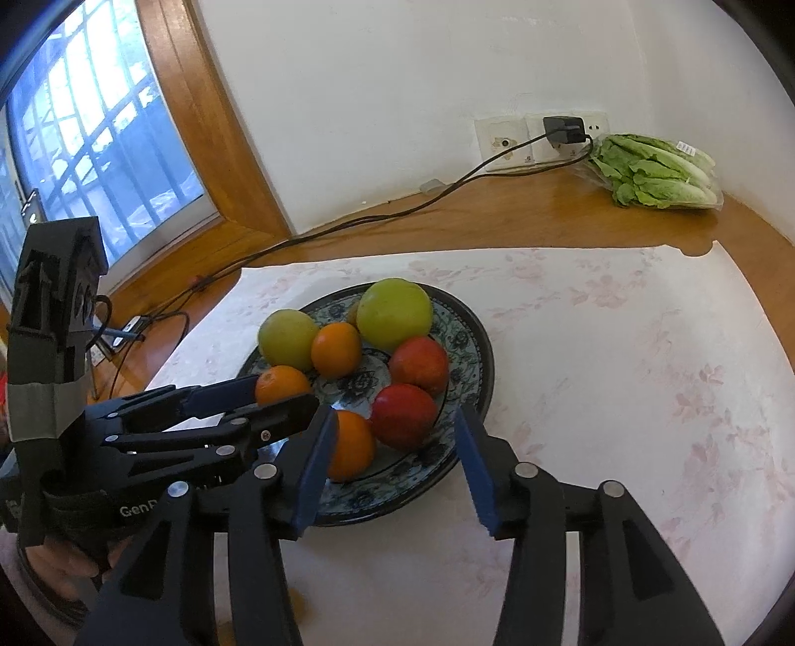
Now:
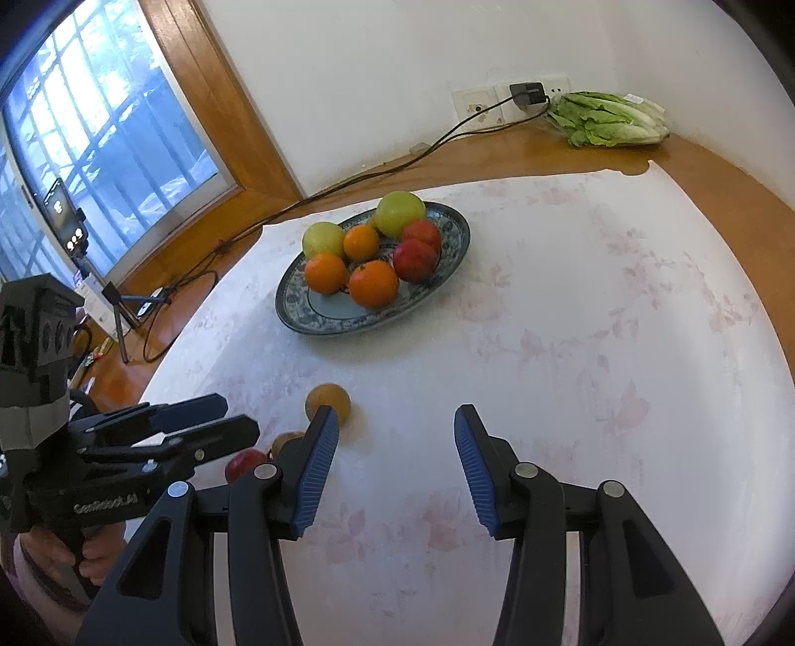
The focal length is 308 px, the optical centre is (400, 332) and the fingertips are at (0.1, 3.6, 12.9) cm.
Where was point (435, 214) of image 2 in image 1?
[444, 311]
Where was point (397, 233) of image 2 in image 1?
[386, 347]
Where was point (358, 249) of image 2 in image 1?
[329, 363]
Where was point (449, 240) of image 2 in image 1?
[462, 366]
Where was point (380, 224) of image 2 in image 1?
[364, 330]
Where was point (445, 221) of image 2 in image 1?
[457, 329]
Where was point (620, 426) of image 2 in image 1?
out of view
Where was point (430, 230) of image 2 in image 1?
[433, 361]
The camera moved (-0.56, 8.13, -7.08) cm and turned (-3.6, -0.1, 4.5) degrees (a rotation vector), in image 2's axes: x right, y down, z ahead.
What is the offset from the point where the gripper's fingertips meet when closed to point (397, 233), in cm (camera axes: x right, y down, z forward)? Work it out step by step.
Match in image 1: (386, 347)
Lens distortion: small
With the camera's turn undone = (386, 347) rotated by (3.6, 0.1, -4.5) degrees = (387, 329)
Parallax in y = 329 - 233 = 96 px
Pixels from centre = 329 - 332 = -3 px
Depth = (focal length * move down - pixels from centre * move ahead) / parallax = (308 * 8.13 - (-3) * (-7.08)) / 96 = (2504.04 - 21.24) / 96 = 2482.8 / 96 = 25.9 cm
Right of the camera ~ -0.3 cm
Down from the camera ~ -8.6 cm
Offset = (right, down, depth) - fingertips = (-0.3, -8.6, 25.9) - (0.1, 3.6, 12.9) = (-0.4, -12.2, 13.0) cm
Between the fingers? no
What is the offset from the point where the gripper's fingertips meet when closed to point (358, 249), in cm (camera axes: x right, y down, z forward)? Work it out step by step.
Match in image 1: (329, 363)
Lens distortion: small
With the camera's turn undone = (329, 363) rotated by (3.6, 0.1, -4.5) degrees = (332, 349)
Parallax in y = 349 - 249 = 100 px
Pixels from centre = 349 - 332 = 17 px
Depth = (focal length * move down - pixels from centre * move ahead) / parallax = (308 * 8.13 - 17 * (-7.08)) / 100 = (2504.04 - (-120.36)) / 100 = 2624.4 / 100 = 26.2 cm
Right of the camera ~ -3.7 cm
Down from the camera ~ -7.3 cm
Offset = (right, down, depth) - fingertips = (-3.7, -7.3, 26.2) - (0.1, 3.6, 12.9) = (-3.8, -10.9, 13.3) cm
Between the fingers? no
